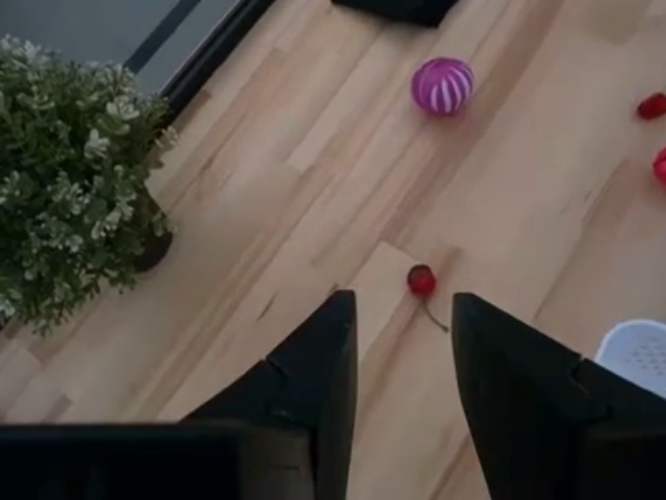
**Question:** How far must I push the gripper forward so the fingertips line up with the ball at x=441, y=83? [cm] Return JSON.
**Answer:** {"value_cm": 36.2}

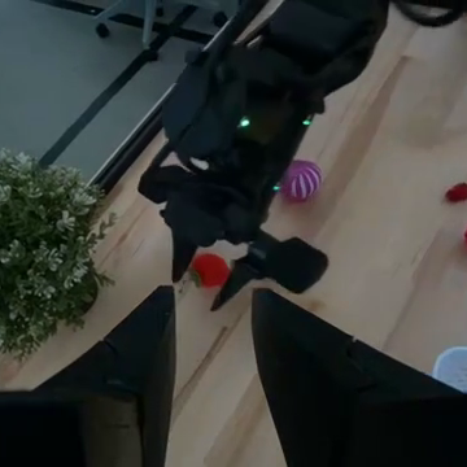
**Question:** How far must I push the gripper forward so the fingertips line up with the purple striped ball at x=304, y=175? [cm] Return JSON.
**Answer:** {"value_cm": 38.1}

